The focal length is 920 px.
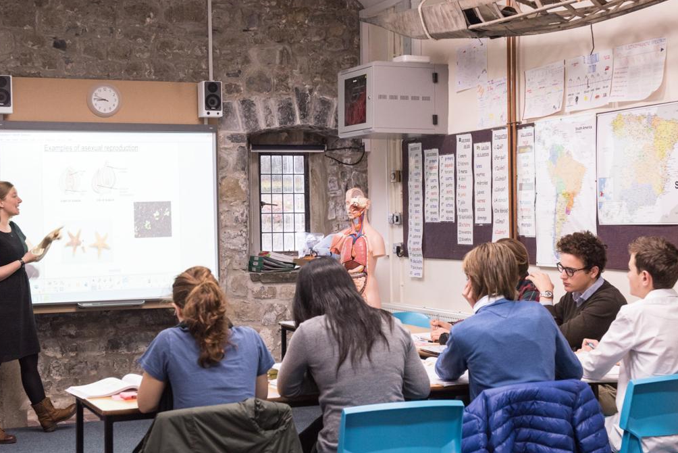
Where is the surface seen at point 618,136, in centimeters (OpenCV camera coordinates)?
(148, -48, 490)

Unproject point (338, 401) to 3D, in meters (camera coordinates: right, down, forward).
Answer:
(0.00, 0.59, 3.14)

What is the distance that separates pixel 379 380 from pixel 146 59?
4439 millimetres

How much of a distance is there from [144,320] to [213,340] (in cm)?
400

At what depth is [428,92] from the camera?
6507 millimetres

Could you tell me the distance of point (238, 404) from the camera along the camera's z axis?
2.83 meters

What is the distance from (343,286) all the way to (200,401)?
646 mm

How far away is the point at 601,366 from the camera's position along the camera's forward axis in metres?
3.63

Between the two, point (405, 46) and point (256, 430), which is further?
point (405, 46)

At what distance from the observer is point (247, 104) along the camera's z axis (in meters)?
7.15

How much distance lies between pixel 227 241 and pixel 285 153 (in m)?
0.94

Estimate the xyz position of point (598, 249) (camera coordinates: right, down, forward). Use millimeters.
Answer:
(1211, 108, 4328)

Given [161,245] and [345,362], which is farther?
[161,245]

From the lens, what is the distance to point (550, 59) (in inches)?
214

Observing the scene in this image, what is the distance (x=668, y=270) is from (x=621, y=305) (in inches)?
27.1

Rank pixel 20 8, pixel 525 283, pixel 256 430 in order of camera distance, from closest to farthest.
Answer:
1. pixel 256 430
2. pixel 525 283
3. pixel 20 8

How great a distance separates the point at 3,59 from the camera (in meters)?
6.50

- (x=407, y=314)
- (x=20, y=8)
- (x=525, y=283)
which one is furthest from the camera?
(x=20, y=8)

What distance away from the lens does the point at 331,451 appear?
10.3 feet

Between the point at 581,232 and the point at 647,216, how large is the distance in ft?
1.74

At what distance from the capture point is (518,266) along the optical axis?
355cm

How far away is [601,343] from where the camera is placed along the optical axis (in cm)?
364

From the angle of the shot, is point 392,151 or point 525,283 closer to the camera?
point 525,283
